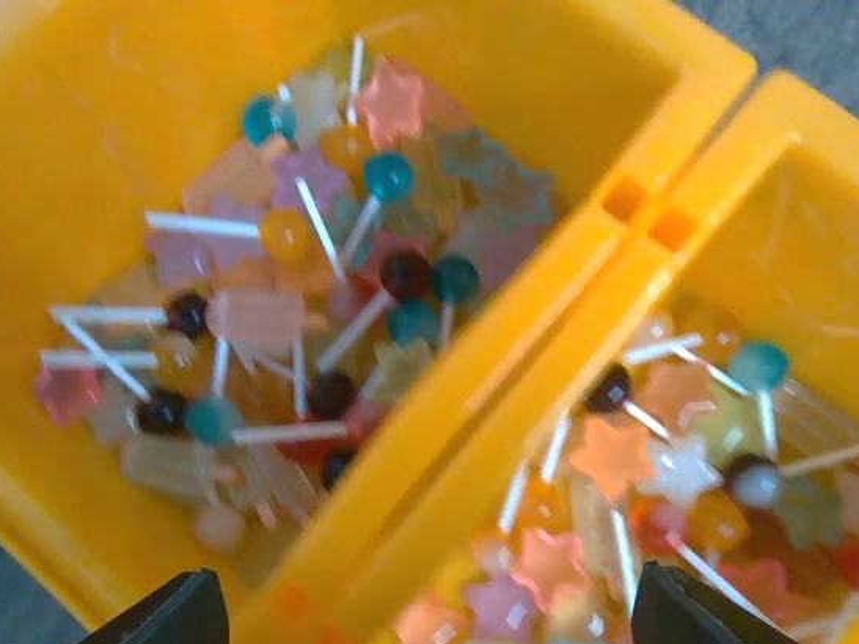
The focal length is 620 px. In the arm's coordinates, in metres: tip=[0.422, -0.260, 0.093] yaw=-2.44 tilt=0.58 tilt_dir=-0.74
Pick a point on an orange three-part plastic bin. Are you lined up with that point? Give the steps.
Orange three-part plastic bin: at (69, 113)
Going straight down, the gripper lands at: (434, 598)
Error right in the image: about -0.083 m
Error up in the image: about 0.102 m
Image right, in the arm's axes = (cos(yaw), sin(yaw)) = (cos(-2.44), sin(-2.44)) = (-0.764, -0.645)
Image up, in the arm's axes = (-sin(yaw), cos(yaw)) = (0.645, -0.764)
Move = error right * image right + error up * image up = -0.083 * (-0.764, -0.645) + 0.102 * (0.645, -0.764) = (0.129, -0.024) m
Goal = tip + move = (0.422, -0.260) + (0.129, -0.024) = (0.551, -0.284) m
Distance to move = sqrt(0.129^2 + (-0.024)^2) = 0.131 m
Lined up (within 0.02 m)? 0.131 >= 0.02, so no
